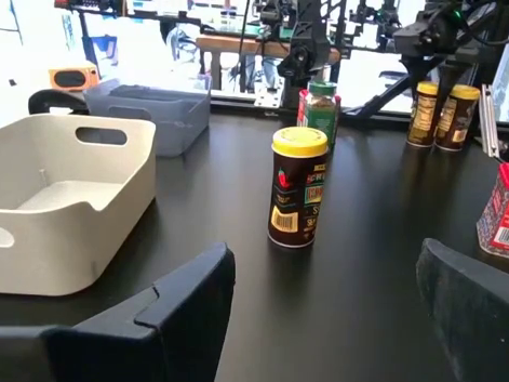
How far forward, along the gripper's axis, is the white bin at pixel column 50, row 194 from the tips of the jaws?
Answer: 11.3 in more.
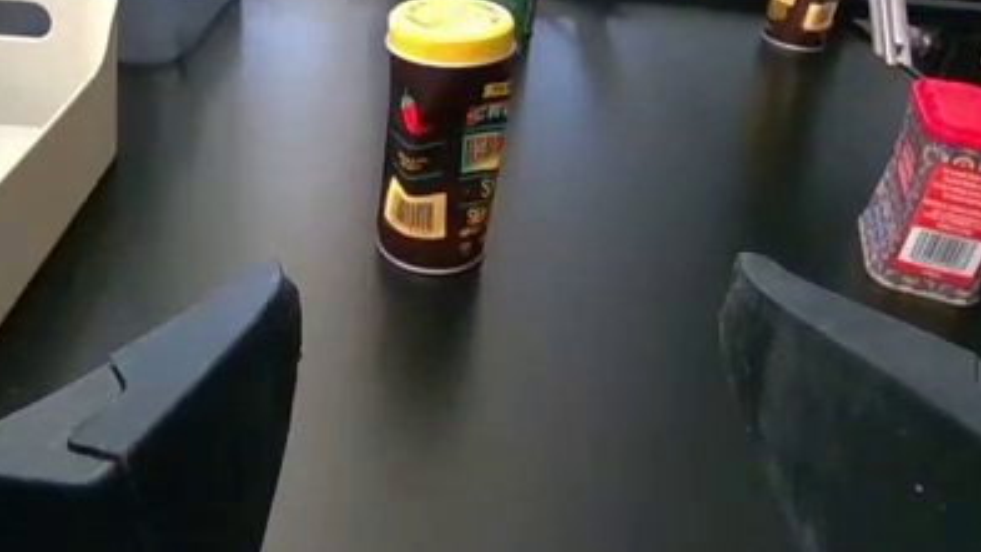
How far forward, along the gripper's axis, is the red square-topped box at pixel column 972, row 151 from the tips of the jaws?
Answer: 8.5 in more.
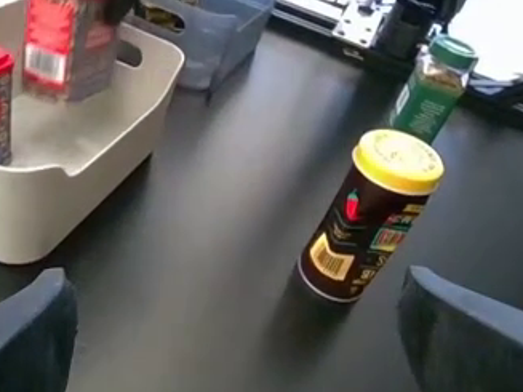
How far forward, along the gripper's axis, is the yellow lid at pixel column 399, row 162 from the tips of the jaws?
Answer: 7.1 in more.
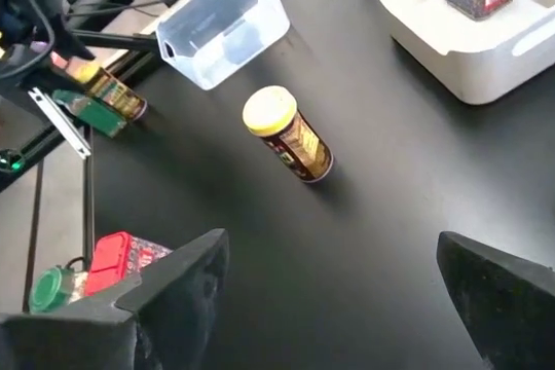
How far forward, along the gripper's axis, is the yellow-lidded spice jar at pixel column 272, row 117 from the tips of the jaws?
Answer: 8.0 in more.
